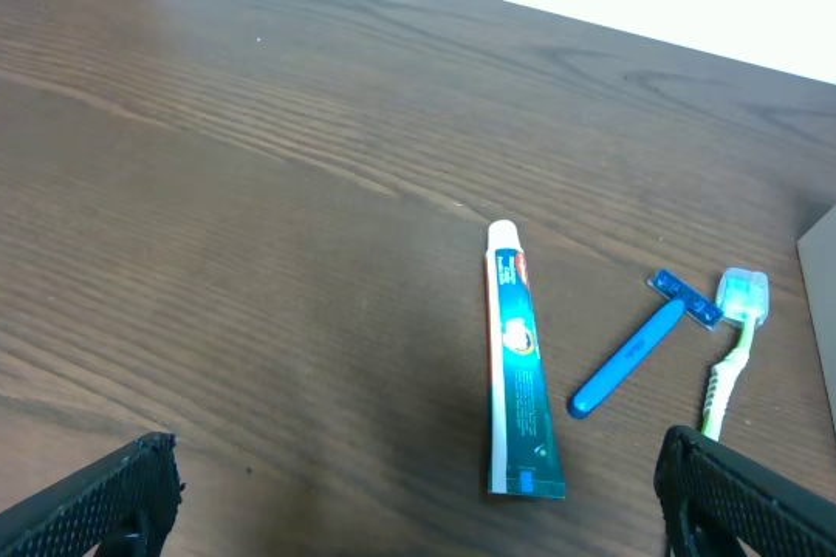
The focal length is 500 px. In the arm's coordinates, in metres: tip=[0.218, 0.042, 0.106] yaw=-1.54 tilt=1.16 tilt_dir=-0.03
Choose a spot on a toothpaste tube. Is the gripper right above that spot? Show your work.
Toothpaste tube: pixel (525, 469)
Where the gripper would land: below the picture
Offset right in the picture ≈ 0.065 m
Offset up in the picture ≈ 0.039 m
Picture right, in the arm's axes = (cos(yaw), sin(yaw)) = (cos(-1.54), sin(-1.54)) = (0.031, -1.000)
Picture up, in the arm's axes = (-sin(yaw), cos(yaw)) = (1.000, 0.031)
Move = offset right × picture right + offset up × picture up = 0.065 × (0.031, -1.000) + 0.039 × (1.000, 0.031) = (0.041, -0.064) m
Goal = tip + move = (0.218, 0.042) + (0.041, -0.064) = (0.259, -0.022) m
Distance to move = √(0.041² + (-0.064)²) = 0.076 m
Lined up (within 0.02 m)? 0.076 ≥ 0.02, so no
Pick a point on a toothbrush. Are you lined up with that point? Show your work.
Toothbrush: pixel (742, 291)
Where the gripper would land: below the picture
Offset right in the picture ≈ 0.204 m
Offset up in the picture ≈ 0.142 m
Picture right, in the arm's axes = (cos(yaw), sin(yaw)) = (cos(-1.54), sin(-1.54)) = (0.031, -1.000)
Picture up, in the arm's axes = (-sin(yaw), cos(yaw)) = (1.000, 0.031)
Move = offset right × picture right + offset up × picture up = 0.204 × (0.031, -1.000) + 0.142 × (1.000, 0.031) = (0.148, -0.200) m
Goal = tip + move = (0.218, 0.042) + (0.148, -0.200) = (0.366, -0.158) m
Distance to move = √(0.148² + (-0.200)²) = 0.249 m
Lined up (within 0.02 m)? 0.249 ≥ 0.02, so no
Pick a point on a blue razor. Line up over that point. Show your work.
Blue razor: pixel (688, 302)
Where the gripper would land: below the picture
Offset right in the picture ≈ 0.172 m
Offset up in the picture ≈ 0.135 m
Picture right, in the arm's axes = (cos(yaw), sin(yaw)) = (cos(-1.54), sin(-1.54)) = (0.031, -1.000)
Picture up, in the arm's axes = (-sin(yaw), cos(yaw)) = (1.000, 0.031)
Move = offset right × picture right + offset up × picture up = 0.172 × (0.031, -1.000) + 0.135 × (1.000, 0.031) = (0.140, -0.168) m
Goal = tip + move = (0.218, 0.042) + (0.140, -0.168) = (0.358, -0.126) m
Distance to move = √(0.140² + (-0.168)²) = 0.219 m
Lined up to begin with (within 0.02 m)? 0.219 ≥ 0.02, so no
